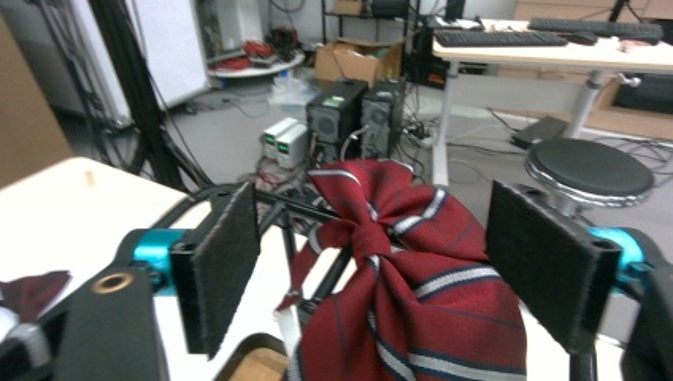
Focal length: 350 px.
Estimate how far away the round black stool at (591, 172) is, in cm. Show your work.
True span ≈ 29.5 cm
Edge pixels: (541, 181), (641, 164)
Span in the image = √((641 - 541)² + (181 - 164)²) = 101 px
Distance from the camera = focal length · true span / span in the image = 350 · 29.5 / 101 = 102.2 cm
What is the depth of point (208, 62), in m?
2.46
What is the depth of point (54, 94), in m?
1.92
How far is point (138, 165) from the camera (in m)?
1.33
